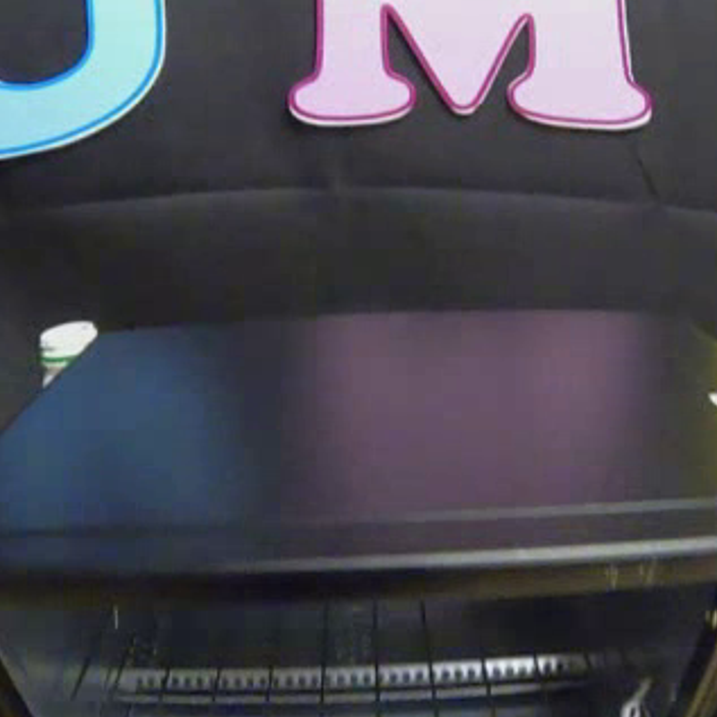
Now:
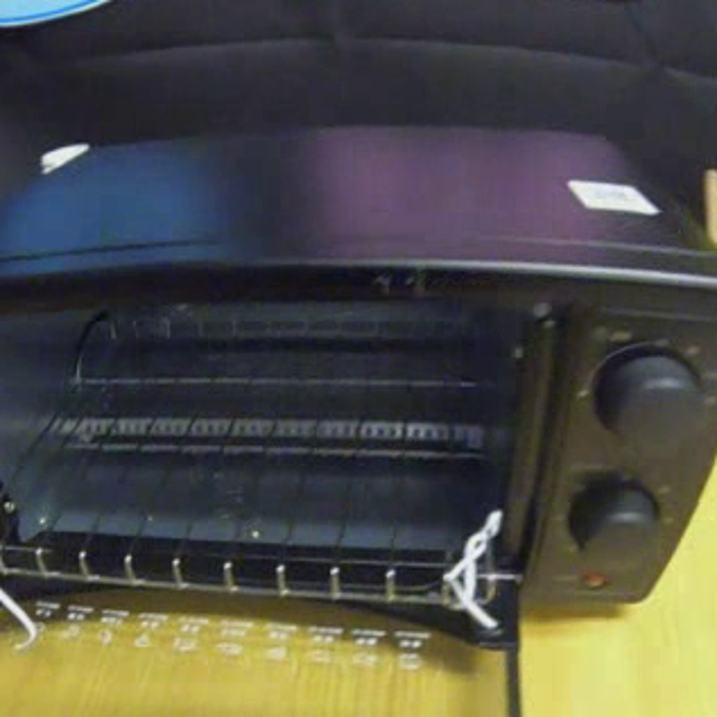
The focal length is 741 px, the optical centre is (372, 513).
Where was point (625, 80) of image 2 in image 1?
[624, 222]
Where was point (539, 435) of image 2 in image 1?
out of view
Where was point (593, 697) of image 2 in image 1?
out of view
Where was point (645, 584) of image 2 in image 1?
out of view
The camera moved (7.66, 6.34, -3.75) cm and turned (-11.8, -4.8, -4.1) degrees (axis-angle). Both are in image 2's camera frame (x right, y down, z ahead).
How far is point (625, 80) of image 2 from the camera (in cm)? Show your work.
Match in image 1: (624, 222)
Lens distortion: too large to triangulate
Depth ≈ 60.8 cm
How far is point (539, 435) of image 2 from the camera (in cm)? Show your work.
Match in image 1: out of view, so can't triangulate
Depth ≈ 26.8 cm
